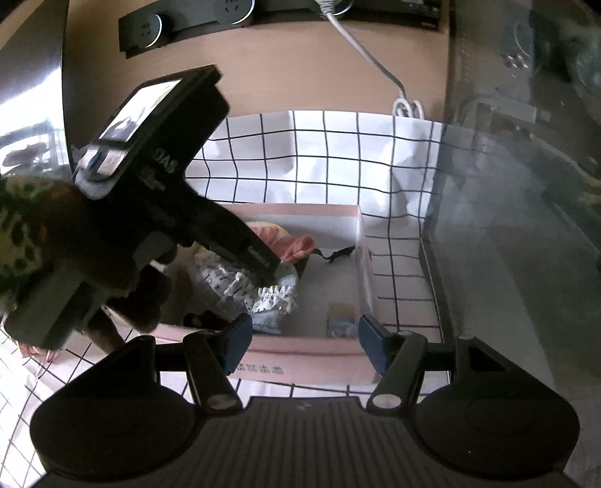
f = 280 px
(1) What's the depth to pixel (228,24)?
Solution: 26.9 cm
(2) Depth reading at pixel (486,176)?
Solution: 19.8 cm
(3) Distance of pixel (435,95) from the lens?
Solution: 31.0 cm
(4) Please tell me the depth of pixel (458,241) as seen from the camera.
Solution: 25.1 cm
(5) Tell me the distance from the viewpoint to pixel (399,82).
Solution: 27.6 cm
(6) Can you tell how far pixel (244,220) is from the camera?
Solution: 36.0 cm
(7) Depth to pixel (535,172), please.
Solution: 13.0 cm
